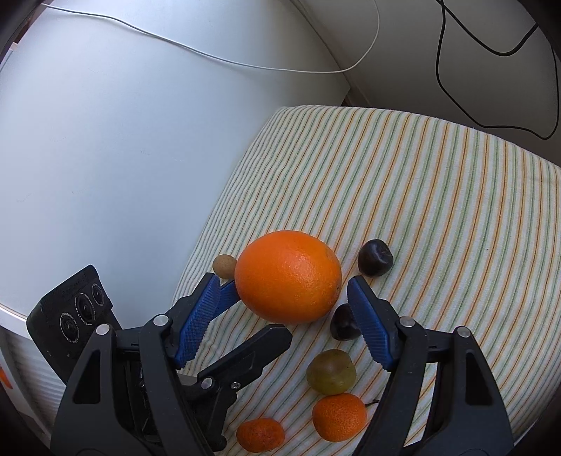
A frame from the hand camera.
Question: Compute the depth of the point at (330, 373) in camera coordinates. [millimetres]
Answer: ~104 millimeters.

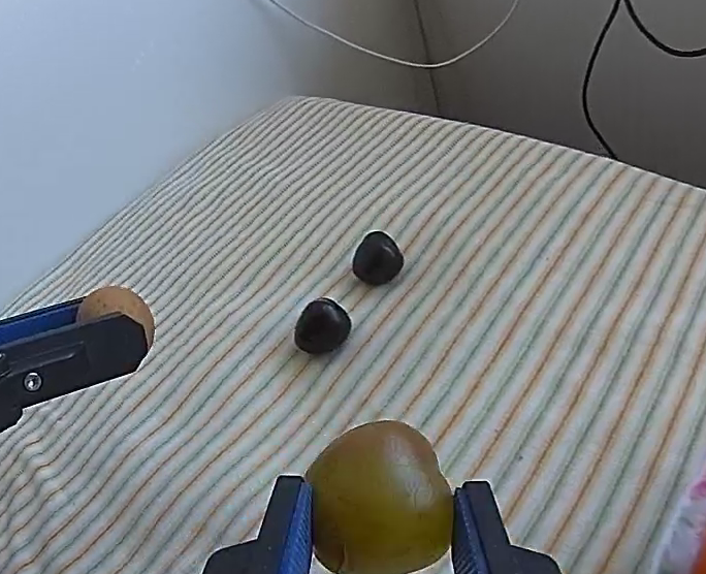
Question: Compute the depth of the point at (24, 516) in camera coordinates. [millimetres]
Answer: ~238 millimeters.

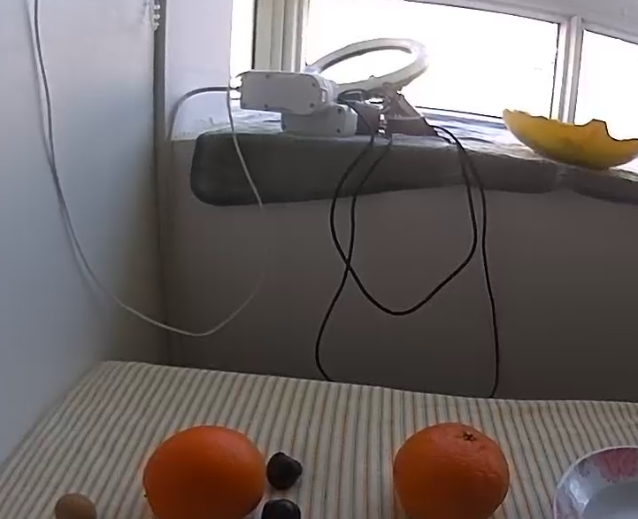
Question: Compute the depth of the point at (631, 437) in camera coordinates. [millimetres]
Answer: ~399 millimeters.

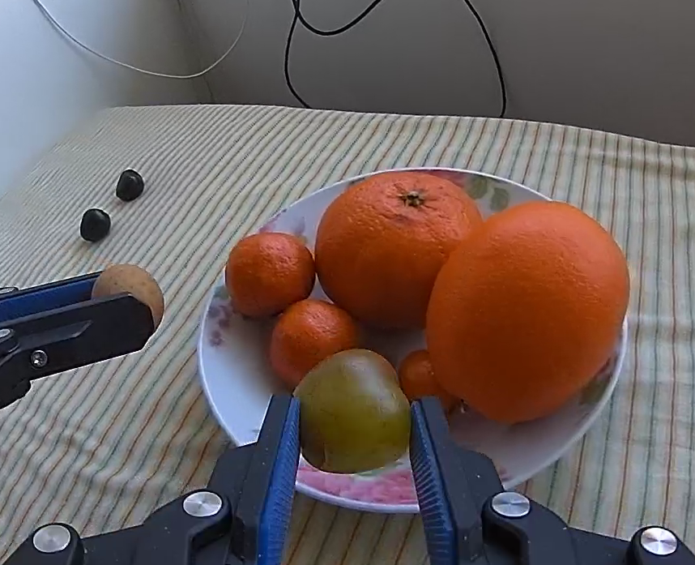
Question: Compute the depth of the point at (439, 79) in camera coordinates. [millimetres]
Answer: ~526 millimeters.

